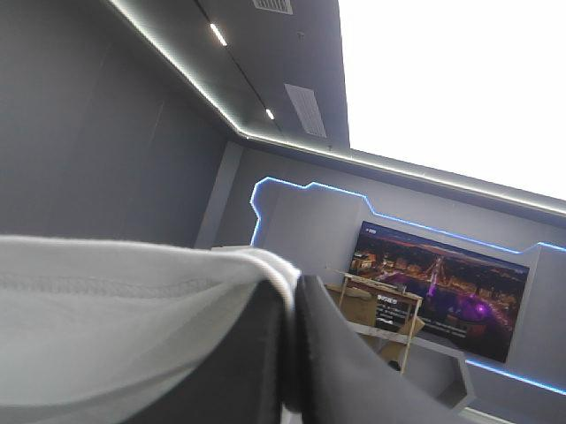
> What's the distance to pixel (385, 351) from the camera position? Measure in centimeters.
The depth is 395.8 cm.
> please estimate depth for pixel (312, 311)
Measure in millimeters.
Around 96 mm.
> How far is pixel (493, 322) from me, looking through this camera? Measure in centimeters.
Maybe 469.1 cm.
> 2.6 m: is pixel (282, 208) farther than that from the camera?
yes
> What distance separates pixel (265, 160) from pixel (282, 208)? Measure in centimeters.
Looks like 81.6 cm.
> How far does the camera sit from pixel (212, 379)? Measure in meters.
Looks like 0.071 m.
